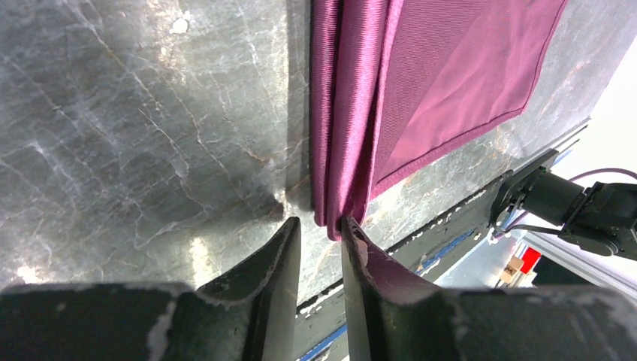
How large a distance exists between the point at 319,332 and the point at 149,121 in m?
0.202

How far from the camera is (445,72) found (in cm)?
17.9

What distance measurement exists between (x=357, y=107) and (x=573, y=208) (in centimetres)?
42.3

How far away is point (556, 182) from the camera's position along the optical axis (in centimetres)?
43.1

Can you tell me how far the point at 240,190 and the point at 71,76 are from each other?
6.4 cm

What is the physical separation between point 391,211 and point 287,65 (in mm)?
141

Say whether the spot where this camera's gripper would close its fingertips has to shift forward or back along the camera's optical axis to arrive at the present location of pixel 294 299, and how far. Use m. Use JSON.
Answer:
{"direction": "back", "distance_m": 0.019}

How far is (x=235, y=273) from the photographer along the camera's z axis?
82 millimetres

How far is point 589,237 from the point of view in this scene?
380mm

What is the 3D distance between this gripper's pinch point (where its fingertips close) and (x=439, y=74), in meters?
0.104

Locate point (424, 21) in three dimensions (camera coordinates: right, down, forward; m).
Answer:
(0.046, -0.072, 0.146)

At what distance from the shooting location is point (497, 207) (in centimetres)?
40.9

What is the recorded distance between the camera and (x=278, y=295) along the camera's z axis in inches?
3.28

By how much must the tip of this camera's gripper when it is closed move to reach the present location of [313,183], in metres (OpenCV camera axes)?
(-0.003, -0.017, 0.000)

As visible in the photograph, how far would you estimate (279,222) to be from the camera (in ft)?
0.491

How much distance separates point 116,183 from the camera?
0.305ft

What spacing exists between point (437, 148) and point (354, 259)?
5.61 inches

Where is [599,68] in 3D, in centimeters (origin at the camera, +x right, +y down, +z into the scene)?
(39.1, -16.1, 45.6)

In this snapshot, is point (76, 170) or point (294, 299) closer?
point (76, 170)

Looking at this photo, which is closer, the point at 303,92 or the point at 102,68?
the point at 102,68

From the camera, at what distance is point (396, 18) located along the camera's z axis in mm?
123

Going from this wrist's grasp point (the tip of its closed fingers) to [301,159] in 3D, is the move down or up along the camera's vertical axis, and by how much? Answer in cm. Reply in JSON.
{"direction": "up", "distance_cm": 2.8}

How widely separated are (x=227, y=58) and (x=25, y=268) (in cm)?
8.1

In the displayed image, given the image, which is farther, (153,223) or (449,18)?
(449,18)

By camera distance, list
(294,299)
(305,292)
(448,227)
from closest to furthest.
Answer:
(294,299) < (305,292) < (448,227)

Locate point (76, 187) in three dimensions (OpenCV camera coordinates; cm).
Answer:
(-6.6, 0.2, 8.7)

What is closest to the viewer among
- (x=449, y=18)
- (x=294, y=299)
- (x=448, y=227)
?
(x=294, y=299)
